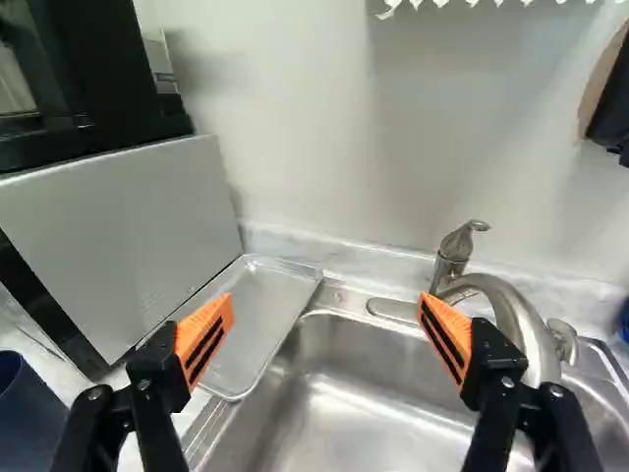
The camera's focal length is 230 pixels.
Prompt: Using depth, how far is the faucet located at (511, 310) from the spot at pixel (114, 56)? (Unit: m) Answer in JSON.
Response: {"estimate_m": 0.591}

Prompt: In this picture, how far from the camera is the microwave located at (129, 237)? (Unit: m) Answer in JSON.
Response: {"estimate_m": 0.355}

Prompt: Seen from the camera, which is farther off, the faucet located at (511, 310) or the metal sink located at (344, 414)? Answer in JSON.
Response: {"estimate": "metal sink"}

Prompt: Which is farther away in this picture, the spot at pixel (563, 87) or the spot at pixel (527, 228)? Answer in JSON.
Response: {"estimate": "spot at pixel (527, 228)"}

